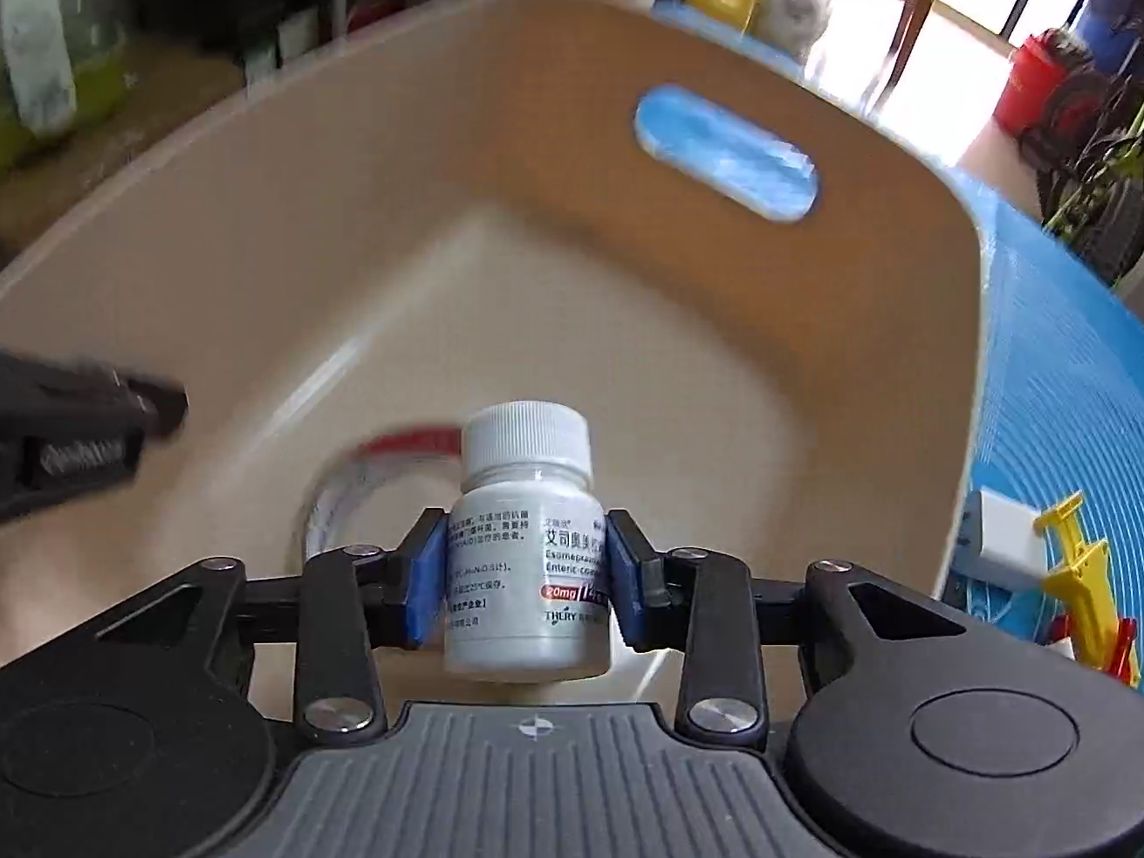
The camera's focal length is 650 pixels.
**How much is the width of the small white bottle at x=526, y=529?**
3.0 cm

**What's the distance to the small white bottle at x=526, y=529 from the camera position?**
11.9 cm

